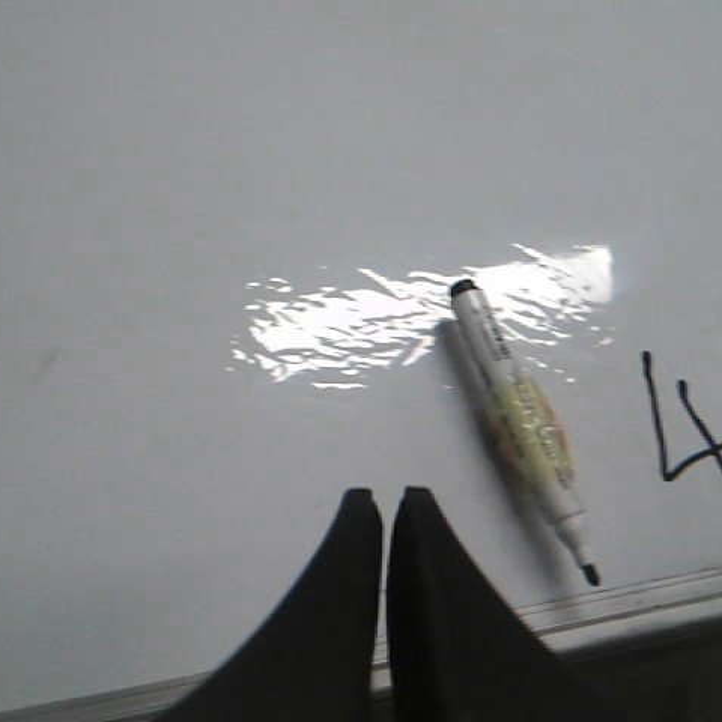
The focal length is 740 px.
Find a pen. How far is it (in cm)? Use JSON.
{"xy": [518, 406], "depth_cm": 29.4}
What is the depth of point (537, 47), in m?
0.405
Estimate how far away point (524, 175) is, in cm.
37.0
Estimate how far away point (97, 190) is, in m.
0.334
